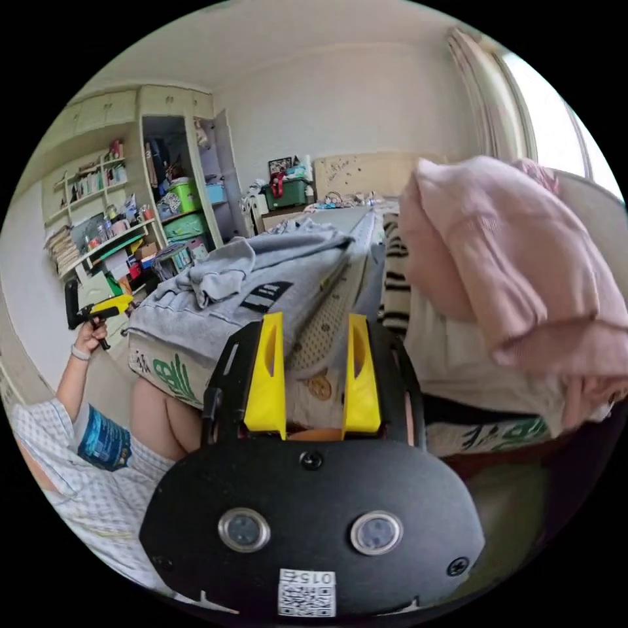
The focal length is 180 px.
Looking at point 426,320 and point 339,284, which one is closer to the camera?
point 426,320

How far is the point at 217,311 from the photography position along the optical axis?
28.4cm

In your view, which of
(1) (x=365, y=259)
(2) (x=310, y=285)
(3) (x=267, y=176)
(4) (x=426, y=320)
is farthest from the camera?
(3) (x=267, y=176)

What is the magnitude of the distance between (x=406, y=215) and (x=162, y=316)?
0.46 meters

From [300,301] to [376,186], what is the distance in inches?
95.27

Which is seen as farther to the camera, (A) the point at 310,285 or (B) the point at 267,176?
(B) the point at 267,176

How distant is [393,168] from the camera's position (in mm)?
1714

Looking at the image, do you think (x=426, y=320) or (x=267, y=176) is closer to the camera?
(x=426, y=320)

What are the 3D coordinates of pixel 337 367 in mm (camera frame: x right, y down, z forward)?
(30, 60, 214)

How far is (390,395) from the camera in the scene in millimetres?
67

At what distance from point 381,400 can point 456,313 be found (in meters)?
0.11

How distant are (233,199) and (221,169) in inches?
22.21

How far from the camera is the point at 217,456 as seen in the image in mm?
43

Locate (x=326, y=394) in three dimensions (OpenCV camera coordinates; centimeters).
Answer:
(1.8, 9.7, 22.1)

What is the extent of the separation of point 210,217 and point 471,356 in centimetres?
291.4

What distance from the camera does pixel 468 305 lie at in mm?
106

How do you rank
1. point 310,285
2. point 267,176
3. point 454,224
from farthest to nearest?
point 267,176, point 310,285, point 454,224

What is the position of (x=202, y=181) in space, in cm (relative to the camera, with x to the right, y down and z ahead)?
(-150.3, -184.3, 185.1)

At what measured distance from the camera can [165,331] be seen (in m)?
0.30

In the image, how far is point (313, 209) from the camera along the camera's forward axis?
1.70m

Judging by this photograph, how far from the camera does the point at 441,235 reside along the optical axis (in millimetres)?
118

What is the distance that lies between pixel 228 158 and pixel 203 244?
1.40m

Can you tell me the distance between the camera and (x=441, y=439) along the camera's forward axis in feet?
0.61
